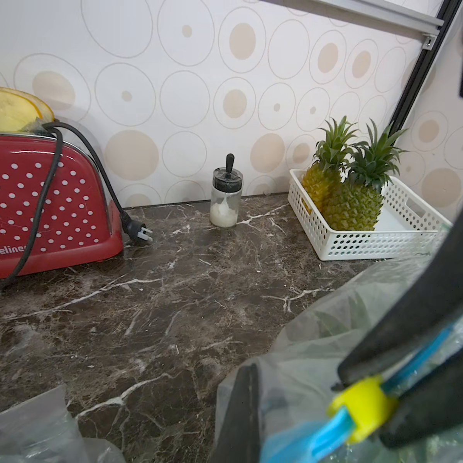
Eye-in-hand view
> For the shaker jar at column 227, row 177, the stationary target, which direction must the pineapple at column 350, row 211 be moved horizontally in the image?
left
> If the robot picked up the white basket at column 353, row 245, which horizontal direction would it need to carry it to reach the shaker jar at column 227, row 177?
left
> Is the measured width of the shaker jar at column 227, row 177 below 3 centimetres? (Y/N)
N.
